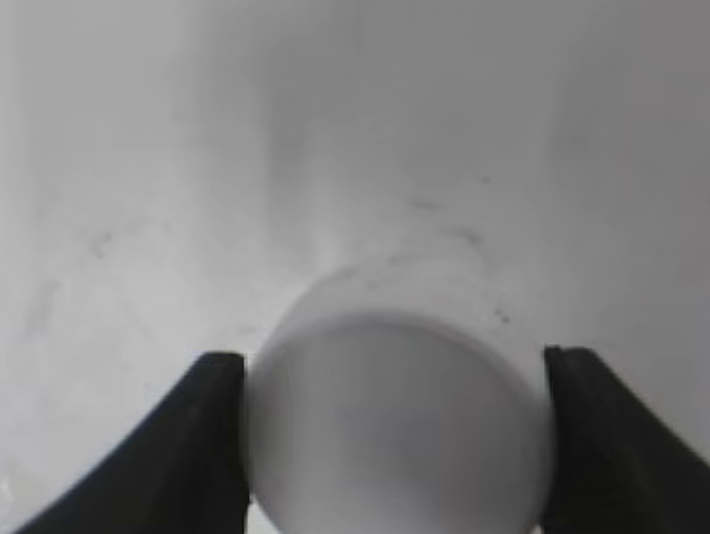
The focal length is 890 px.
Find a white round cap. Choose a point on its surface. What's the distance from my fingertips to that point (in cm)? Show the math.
Where the fingertips would meet: pixel (397, 416), depth ≈ 12.1 cm
White round cap: pixel (399, 454), depth ≈ 10.4 cm
Ahead = object depth - fingertip depth = 10.4 - 12.1 = -1.7 cm
Right of the fingertips ≈ 0.0 cm
Down from the fingertips ≈ 0.1 cm
Straight-line distance = √(ahead² + right² + down²) = √((-1.7)² + 0.0² + 0.1²) = 1.7 cm
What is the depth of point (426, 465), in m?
0.104
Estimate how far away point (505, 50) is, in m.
0.139
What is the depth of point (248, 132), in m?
0.145
